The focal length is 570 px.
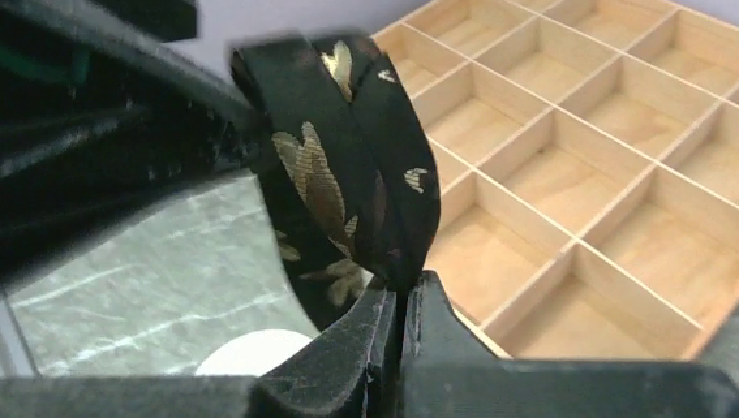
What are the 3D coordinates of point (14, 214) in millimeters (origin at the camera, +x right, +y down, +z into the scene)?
(-64, 1, 109)

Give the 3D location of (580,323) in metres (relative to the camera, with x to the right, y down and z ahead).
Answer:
(0.164, 0.089, 0.423)

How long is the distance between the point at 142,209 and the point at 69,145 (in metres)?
0.022

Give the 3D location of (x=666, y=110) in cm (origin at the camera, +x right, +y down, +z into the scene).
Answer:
(29.7, -9.9, 53.6)

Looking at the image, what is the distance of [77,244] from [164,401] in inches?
3.68

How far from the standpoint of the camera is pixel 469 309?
1.467 ft

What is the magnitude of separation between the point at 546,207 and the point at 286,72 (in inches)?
16.14

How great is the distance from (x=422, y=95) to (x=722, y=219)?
0.955ft

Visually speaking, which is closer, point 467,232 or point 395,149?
point 395,149

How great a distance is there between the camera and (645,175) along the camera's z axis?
17.50 inches

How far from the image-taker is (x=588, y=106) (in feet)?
1.812

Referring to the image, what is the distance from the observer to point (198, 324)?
0.488 metres

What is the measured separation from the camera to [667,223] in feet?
1.516

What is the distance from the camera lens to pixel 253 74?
126 mm

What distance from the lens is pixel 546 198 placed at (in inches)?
19.72

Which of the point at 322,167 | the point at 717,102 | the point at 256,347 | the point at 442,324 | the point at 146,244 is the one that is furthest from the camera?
the point at 146,244

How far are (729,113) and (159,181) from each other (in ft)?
1.738

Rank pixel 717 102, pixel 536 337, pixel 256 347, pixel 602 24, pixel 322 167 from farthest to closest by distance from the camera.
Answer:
pixel 602 24, pixel 717 102, pixel 256 347, pixel 536 337, pixel 322 167

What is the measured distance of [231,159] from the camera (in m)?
0.131

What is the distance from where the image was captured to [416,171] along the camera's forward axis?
127 mm

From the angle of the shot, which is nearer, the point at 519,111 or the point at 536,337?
the point at 536,337

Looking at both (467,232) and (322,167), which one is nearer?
(322,167)
